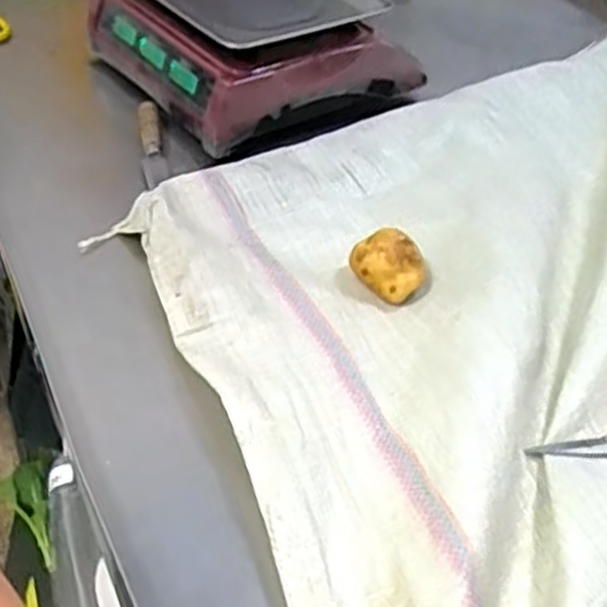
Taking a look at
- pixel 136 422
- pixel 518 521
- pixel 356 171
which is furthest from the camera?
pixel 356 171

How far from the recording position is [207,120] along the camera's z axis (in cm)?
87.7

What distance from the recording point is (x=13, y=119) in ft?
3.656

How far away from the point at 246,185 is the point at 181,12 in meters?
0.229

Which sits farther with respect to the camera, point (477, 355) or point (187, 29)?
point (187, 29)

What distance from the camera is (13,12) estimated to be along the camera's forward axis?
4.126 feet

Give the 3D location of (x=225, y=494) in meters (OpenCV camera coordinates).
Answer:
(-0.057, 0.139, 0.580)

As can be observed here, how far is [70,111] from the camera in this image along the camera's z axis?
1.098 meters

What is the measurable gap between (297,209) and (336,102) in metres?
0.186

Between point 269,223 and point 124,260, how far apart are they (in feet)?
0.511

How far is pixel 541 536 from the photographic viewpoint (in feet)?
1.948

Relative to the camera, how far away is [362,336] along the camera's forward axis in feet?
2.387

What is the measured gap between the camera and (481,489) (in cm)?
57.6

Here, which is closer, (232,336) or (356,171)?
(232,336)

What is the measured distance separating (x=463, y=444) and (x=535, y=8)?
1.199 m

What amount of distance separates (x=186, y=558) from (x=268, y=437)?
105mm

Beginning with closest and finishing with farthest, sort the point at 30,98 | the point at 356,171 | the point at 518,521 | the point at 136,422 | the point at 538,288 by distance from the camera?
1. the point at 518,521
2. the point at 136,422
3. the point at 538,288
4. the point at 356,171
5. the point at 30,98

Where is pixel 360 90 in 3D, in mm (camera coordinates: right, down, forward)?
(69, -260, 967)

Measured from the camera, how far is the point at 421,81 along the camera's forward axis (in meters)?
1.047

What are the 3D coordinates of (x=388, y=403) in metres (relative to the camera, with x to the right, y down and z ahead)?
(0.070, 0.082, 0.663)

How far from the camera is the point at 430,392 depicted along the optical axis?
661mm

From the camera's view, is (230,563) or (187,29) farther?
(187,29)

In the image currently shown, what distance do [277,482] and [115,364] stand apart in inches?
7.70
